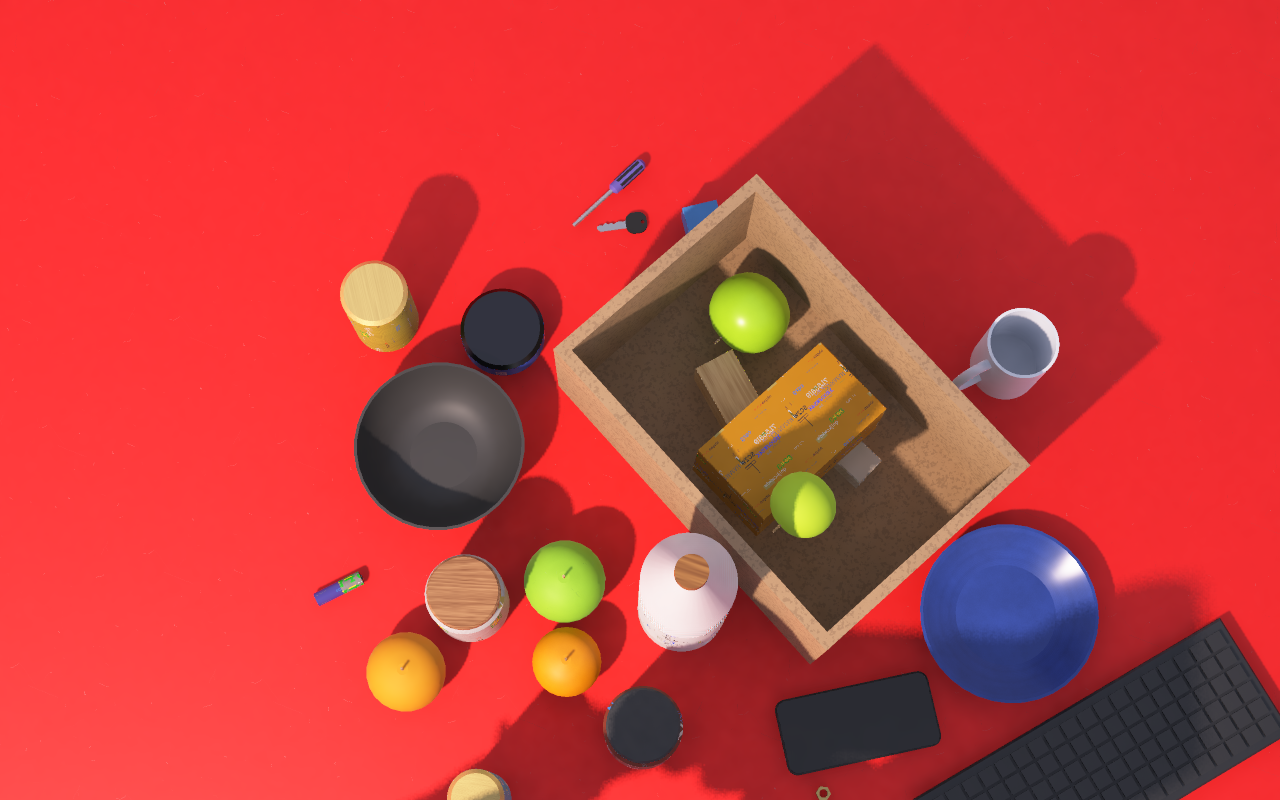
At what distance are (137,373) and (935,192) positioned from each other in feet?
2.775

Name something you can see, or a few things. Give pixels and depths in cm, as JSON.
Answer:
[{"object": "battery", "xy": [338, 588], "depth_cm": 207.6}, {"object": "can", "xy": [502, 332], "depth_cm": 210.8}]

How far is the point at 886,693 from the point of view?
2066mm

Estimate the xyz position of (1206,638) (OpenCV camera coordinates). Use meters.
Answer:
(0.563, 0.237, 2.071)

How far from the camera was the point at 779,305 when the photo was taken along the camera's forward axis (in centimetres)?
207.6

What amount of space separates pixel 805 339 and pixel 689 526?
232mm

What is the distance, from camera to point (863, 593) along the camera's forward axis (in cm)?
209.1

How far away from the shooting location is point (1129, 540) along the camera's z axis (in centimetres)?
210.7

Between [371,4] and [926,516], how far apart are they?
794 millimetres

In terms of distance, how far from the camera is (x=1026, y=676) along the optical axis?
81.45 inches

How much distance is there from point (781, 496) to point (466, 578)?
1.013 feet

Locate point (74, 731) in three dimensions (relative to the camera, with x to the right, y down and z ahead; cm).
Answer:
(-55.9, 32.8, 206.0)

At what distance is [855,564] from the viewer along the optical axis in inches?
82.56

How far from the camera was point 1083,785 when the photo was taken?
2042mm

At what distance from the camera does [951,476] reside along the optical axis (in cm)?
211.6
